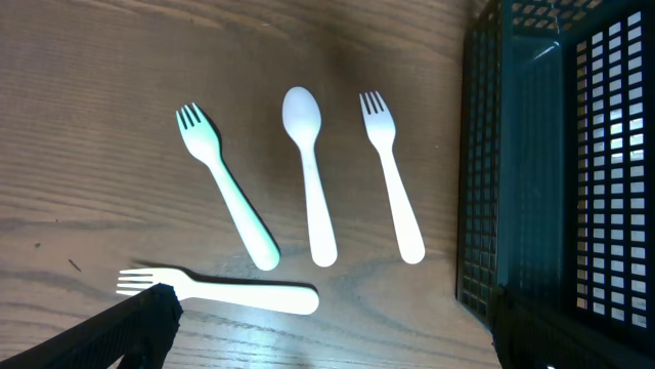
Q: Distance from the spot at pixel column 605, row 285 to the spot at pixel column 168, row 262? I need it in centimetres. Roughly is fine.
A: That's roughly 36 cm.
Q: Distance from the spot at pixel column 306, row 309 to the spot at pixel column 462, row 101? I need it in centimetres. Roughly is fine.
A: That's roughly 24 cm.
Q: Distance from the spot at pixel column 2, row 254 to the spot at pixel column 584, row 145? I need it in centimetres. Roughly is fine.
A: That's roughly 50 cm.
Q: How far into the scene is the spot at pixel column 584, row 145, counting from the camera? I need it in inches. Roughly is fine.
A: Its depth is about 12 in.
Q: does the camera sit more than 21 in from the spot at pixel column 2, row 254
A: No
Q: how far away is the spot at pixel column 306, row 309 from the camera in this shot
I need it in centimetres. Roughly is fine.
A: Roughly 28 cm from the viewpoint.
